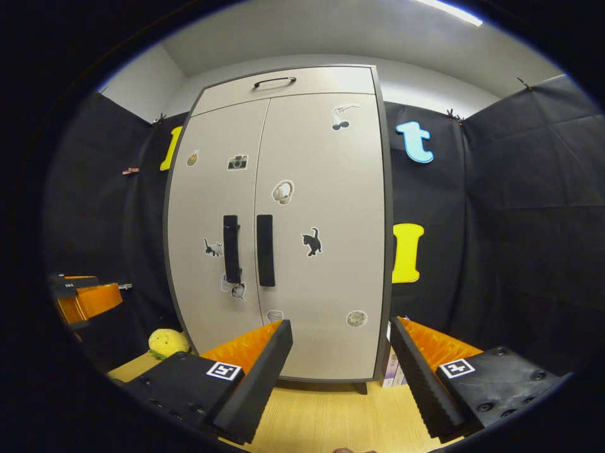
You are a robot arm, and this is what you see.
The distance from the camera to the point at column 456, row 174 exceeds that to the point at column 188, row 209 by 344 mm.
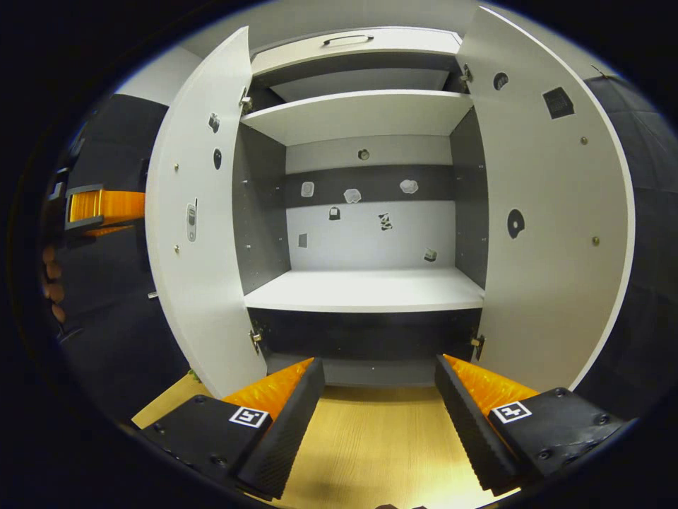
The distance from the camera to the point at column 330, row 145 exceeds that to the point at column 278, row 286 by 98 mm.
